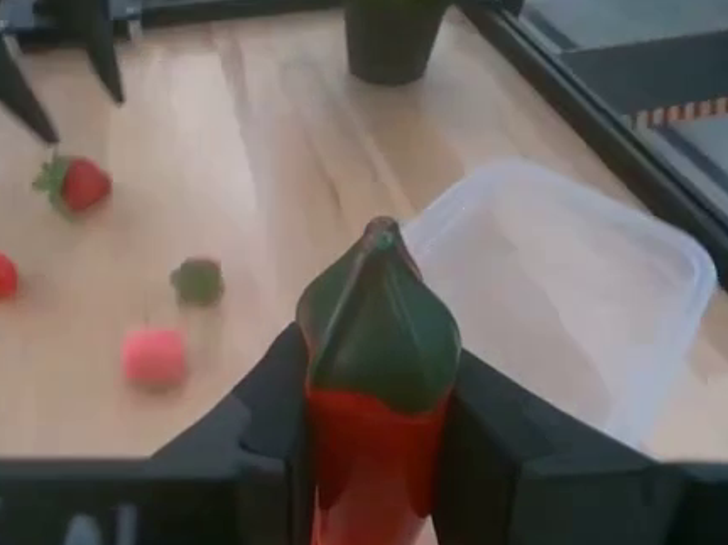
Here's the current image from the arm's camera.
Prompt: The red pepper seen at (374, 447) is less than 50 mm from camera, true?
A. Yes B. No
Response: B

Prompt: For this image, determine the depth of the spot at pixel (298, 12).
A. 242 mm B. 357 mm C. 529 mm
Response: C

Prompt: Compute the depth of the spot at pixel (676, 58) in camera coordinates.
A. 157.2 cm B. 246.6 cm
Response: B

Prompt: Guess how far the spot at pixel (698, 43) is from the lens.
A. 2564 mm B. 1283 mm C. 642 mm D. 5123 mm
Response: A

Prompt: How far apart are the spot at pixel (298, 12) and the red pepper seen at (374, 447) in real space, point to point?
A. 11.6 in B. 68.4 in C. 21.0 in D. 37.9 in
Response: C

